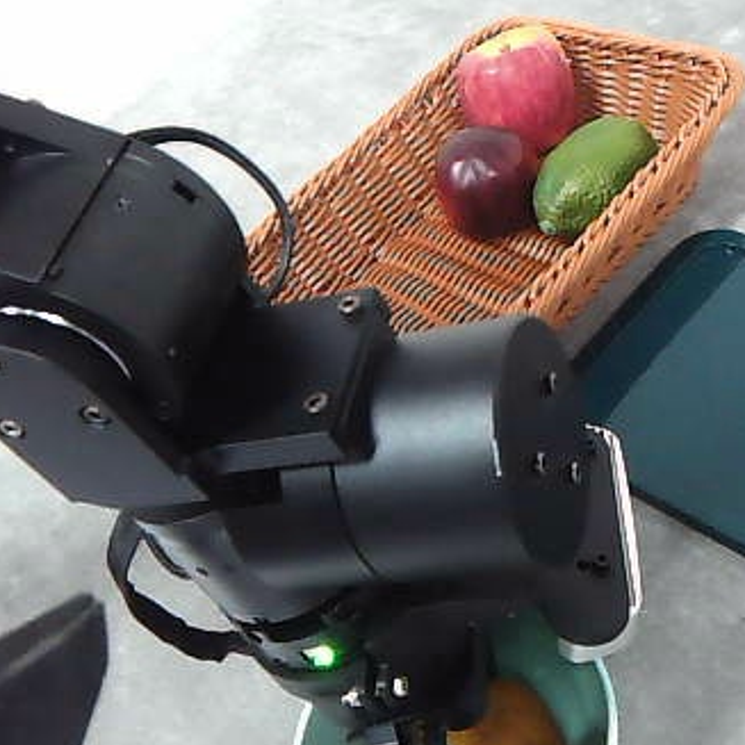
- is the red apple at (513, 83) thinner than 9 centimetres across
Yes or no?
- yes
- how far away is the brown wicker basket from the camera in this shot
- approx. 62.0 centimetres
